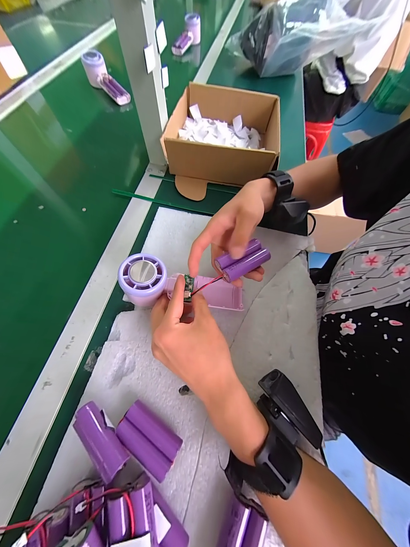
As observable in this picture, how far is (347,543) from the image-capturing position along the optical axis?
0.133 metres

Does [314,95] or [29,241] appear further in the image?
[314,95]

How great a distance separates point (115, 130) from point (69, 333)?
65.1 cm

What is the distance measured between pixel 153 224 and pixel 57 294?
64.7cm

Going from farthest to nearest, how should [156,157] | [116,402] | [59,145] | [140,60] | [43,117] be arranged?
[59,145] > [43,117] > [156,157] > [140,60] > [116,402]

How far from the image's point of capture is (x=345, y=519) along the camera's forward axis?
5.64 inches

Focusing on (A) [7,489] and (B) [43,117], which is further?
(B) [43,117]

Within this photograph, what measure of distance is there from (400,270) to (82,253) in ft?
2.984

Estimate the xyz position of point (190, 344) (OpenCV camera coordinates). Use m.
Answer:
(-0.015, 0.069, 0.174)

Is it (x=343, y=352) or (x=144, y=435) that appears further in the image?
(x=343, y=352)

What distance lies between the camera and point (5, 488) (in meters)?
0.179

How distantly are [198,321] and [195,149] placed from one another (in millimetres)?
293

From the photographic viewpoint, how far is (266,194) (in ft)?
0.867

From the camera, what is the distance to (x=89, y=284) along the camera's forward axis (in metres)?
0.272

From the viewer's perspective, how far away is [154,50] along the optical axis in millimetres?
249

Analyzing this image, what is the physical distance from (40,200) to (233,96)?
647mm

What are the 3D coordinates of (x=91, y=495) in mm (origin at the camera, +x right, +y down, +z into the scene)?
(-103, 202, 161)

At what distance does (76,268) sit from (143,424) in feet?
2.442

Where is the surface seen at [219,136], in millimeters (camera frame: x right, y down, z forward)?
(31, -291, 376)

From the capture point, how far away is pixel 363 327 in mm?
203

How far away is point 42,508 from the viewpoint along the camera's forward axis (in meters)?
0.168

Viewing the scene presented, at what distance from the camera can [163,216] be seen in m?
0.315

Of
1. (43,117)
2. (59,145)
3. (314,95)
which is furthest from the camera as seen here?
(314,95)
